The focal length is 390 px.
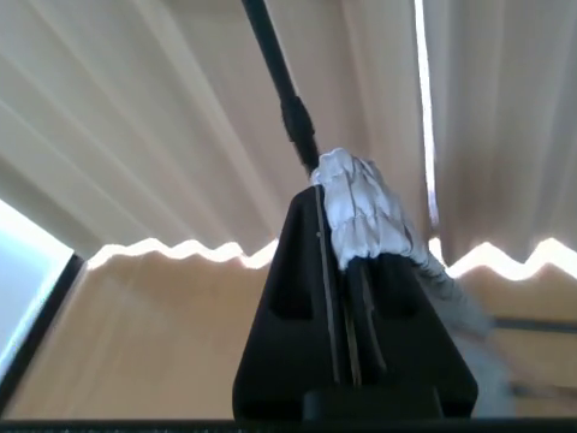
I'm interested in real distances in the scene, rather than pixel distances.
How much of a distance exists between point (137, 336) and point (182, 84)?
921 mm

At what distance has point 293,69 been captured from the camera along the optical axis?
71.1 cm

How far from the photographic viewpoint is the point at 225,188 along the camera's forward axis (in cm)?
112.9

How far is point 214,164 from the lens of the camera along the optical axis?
1050 millimetres

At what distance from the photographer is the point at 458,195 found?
0.906 meters

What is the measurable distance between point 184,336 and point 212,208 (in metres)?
0.450

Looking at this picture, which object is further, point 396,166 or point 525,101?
point 396,166

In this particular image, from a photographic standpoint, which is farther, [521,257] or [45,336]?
[45,336]

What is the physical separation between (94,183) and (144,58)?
537 millimetres

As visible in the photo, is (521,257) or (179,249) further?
(179,249)

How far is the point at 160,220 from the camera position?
1.333 metres

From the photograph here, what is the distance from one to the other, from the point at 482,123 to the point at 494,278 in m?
0.531

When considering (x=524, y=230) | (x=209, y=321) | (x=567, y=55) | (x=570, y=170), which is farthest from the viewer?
(x=209, y=321)

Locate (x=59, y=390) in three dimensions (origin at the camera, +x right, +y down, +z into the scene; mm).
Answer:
(-777, 590, 1363)

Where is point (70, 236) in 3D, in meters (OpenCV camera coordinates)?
(-0.794, 0.071, 1.463)

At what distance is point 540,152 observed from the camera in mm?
724

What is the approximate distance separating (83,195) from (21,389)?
75.8 centimetres

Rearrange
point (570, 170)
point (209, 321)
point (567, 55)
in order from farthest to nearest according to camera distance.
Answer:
point (209, 321) > point (570, 170) > point (567, 55)

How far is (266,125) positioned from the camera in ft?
2.820

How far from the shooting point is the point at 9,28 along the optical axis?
0.792 metres

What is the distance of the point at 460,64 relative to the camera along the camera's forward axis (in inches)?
25.25

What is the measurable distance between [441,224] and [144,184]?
0.835 m

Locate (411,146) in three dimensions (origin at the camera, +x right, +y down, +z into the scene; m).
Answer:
(0.252, -0.145, 0.803)
